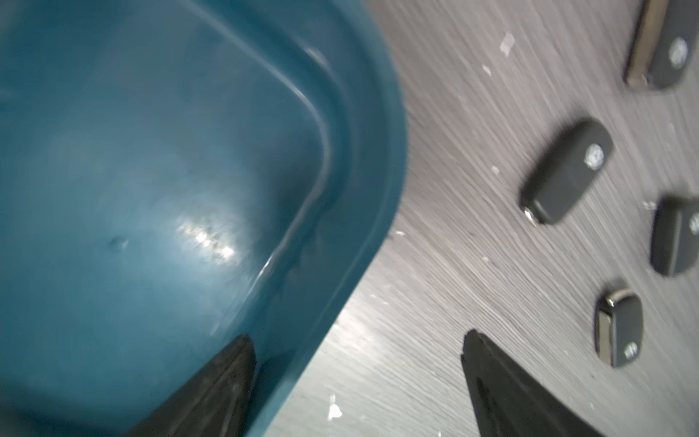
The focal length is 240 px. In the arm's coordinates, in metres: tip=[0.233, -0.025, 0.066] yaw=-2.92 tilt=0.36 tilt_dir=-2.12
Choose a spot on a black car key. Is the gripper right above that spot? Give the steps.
Black car key: pixel (571, 166)
Where the gripper would land: (331, 282)
Offset right in the picture ~ 0.147 m
Offset up in the picture ~ 0.062 m
Picture right, in the arm's axes = (cos(yaw), sin(yaw)) = (cos(-2.92), sin(-2.92)) = (-0.976, -0.220)
Picture up, in the arm's axes = (-sin(yaw), cos(yaw)) = (0.220, -0.976)
Move = offset right * picture right + offset up * picture up = 0.147 * (-0.976, -0.220) + 0.062 * (0.220, -0.976) = (-0.130, -0.093) m
Goal = tip + move = (0.233, -0.025) + (-0.130, -0.093) = (0.103, -0.118) m
Length of the move = sqrt((-0.130)**2 + (-0.093)**2) = 0.160 m
Lined up (within 0.02 m)? 0.160 >= 0.02, so no
